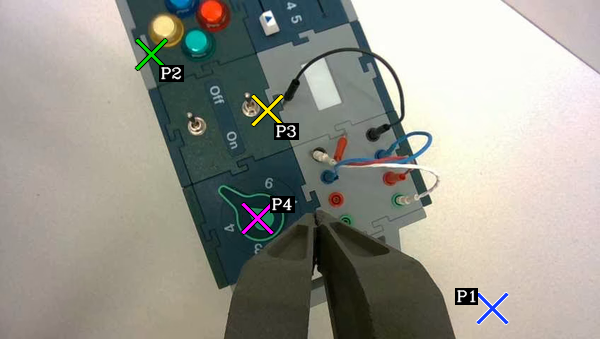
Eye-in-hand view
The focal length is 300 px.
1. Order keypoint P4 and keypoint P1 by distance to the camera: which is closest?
Keypoint P4.
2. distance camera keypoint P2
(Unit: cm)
~28.5 centimetres.
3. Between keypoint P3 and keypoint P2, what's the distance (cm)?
~12.3 centimetres.
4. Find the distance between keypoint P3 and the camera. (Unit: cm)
~28.8 centimetres.
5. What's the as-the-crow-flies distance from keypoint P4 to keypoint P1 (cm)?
~32.9 centimetres.
